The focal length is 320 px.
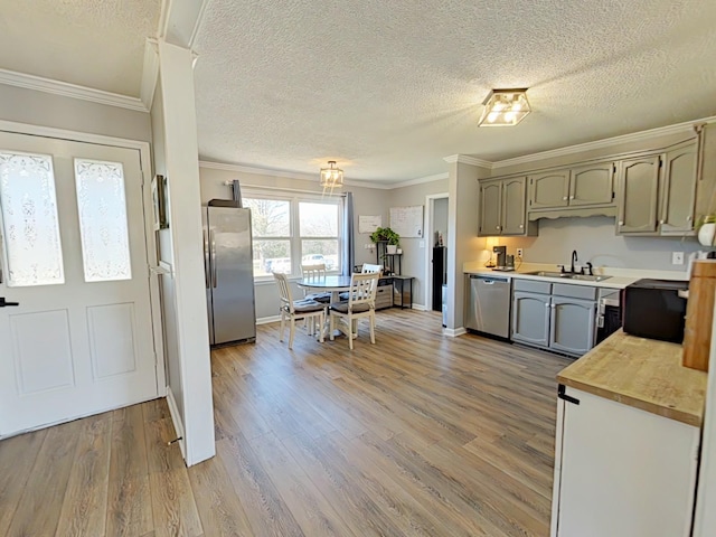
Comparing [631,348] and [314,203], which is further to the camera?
[314,203]

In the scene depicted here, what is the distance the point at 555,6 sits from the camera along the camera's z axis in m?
1.48

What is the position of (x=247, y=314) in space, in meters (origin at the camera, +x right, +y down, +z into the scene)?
(-1.43, 0.60, 4.11)

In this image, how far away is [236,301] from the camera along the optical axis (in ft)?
13.2

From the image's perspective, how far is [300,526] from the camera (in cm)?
148

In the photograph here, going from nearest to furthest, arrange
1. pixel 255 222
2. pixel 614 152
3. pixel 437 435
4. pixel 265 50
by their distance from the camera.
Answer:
pixel 265 50 → pixel 437 435 → pixel 614 152 → pixel 255 222

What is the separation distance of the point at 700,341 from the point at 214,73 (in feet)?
9.24

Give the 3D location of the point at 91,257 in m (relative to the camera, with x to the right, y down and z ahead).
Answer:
(-2.03, -0.08, 2.40)

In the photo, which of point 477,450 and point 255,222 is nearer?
point 477,450

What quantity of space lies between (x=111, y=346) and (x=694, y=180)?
5118 mm

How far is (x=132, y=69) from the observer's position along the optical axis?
6.72ft

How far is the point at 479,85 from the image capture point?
7.38ft

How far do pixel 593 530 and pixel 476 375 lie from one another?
207 cm

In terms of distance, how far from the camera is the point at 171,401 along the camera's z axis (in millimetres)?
2471

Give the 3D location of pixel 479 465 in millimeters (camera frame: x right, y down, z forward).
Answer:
(717, 1166, 1867)

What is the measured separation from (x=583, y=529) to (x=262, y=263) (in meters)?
4.74

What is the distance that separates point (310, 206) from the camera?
5.57 metres

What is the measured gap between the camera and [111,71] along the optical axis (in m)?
2.05

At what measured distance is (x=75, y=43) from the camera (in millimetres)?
1754

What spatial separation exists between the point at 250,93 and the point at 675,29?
2546 millimetres

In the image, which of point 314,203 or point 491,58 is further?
point 314,203

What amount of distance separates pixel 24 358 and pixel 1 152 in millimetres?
1398

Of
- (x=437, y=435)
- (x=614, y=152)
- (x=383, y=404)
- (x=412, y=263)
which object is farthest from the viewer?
(x=412, y=263)
